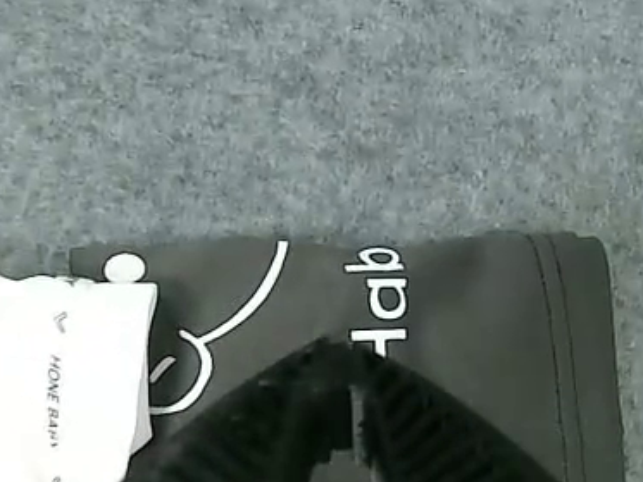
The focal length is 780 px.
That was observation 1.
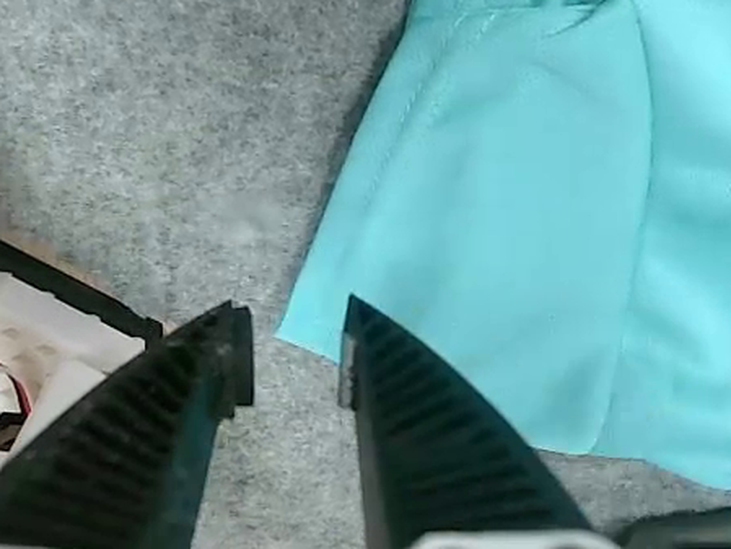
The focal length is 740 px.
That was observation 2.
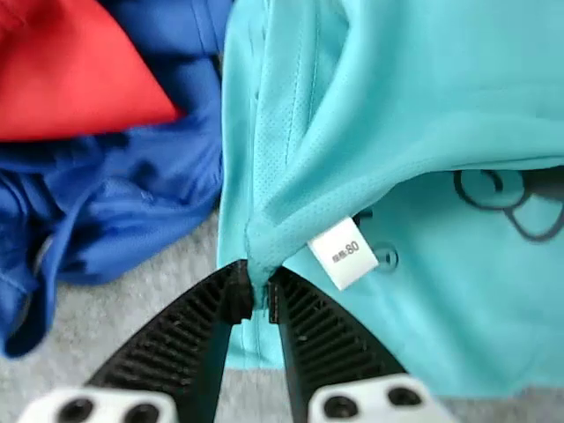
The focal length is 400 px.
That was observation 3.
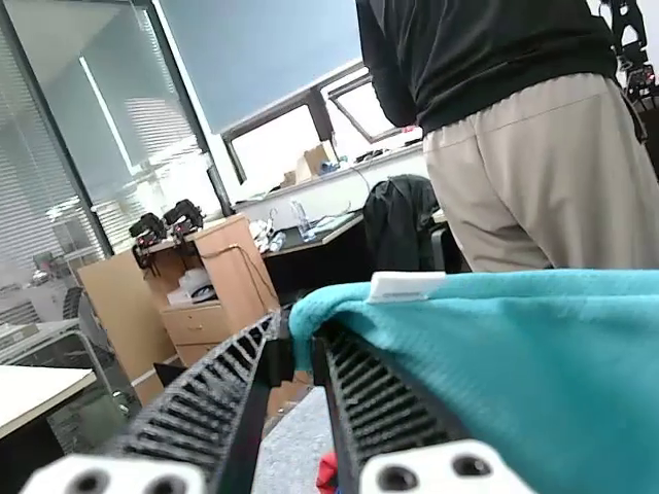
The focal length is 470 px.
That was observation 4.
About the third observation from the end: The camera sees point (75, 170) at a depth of 199 millimeters.
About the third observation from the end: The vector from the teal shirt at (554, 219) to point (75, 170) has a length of 134 millimeters.
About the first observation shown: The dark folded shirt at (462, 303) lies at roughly 249 millimeters from the camera.
